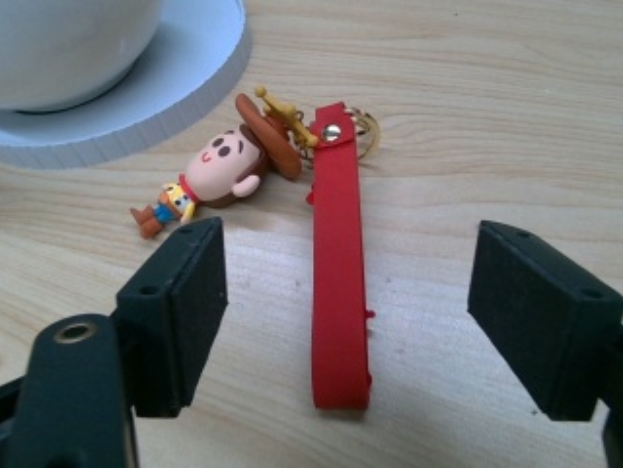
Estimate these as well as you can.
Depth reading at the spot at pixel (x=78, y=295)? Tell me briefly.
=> The spot at pixel (x=78, y=295) sits about 6.4 inches away.
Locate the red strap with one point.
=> (x=337, y=264)
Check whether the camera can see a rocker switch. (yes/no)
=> No
